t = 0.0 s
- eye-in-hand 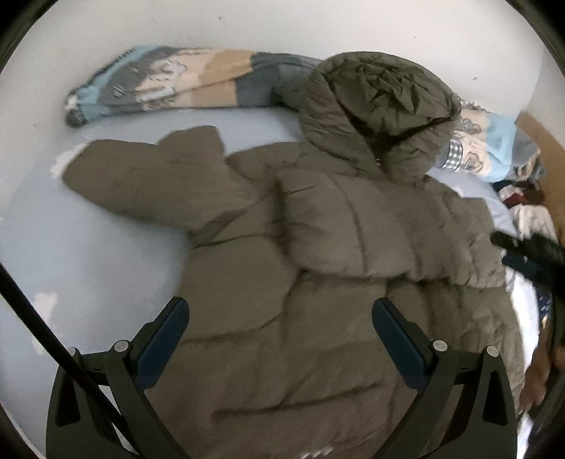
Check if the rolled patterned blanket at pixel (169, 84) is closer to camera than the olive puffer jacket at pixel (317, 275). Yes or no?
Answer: No.
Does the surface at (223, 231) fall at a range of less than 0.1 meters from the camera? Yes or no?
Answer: No.
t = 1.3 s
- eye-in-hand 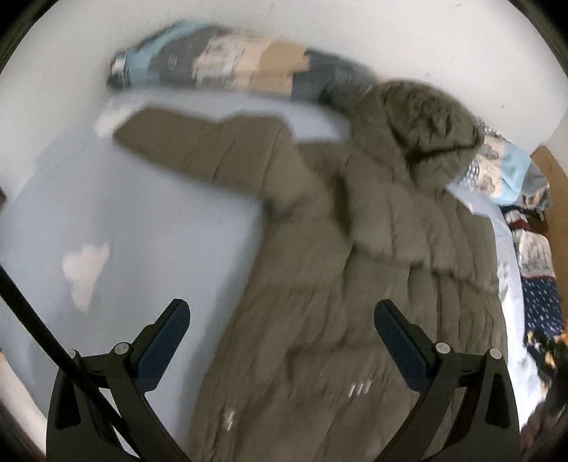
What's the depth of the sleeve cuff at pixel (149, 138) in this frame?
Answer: Roughly 0.301 meters.
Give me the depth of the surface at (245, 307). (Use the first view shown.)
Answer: Roughly 0.171 meters.
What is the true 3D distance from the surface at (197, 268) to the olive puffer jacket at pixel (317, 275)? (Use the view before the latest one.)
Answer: Roughly 0.108 meters.
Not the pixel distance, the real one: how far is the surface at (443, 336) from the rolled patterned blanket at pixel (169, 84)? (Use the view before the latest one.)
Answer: Roughly 0.722 meters.
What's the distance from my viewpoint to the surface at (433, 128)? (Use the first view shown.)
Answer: Roughly 0.308 meters.
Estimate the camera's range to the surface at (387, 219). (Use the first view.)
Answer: Roughly 0.219 meters.
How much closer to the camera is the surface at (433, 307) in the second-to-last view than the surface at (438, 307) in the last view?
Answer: 0.049 meters.
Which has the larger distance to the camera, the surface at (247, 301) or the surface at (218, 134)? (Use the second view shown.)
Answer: The surface at (218, 134).
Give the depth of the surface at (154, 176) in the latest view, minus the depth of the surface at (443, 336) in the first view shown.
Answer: 0.116 meters.
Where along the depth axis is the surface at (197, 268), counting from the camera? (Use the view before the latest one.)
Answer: Roughly 0.185 meters.
